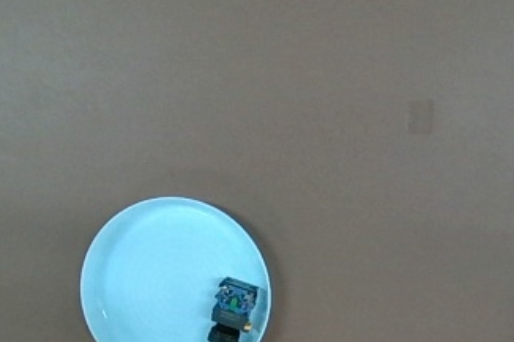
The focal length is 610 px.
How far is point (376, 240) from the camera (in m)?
0.570
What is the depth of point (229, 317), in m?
0.563
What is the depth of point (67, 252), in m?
0.600
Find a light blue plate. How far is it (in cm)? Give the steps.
Position in the image: (142, 290)
Edges: (81, 293), (271, 293)
Size in pixels = 271 - 81 = 190 px
Real size ≈ 18.6 cm
Depth = focal length × real size / size in pixels = 610 × 18.6 / 190 = 59.7 cm
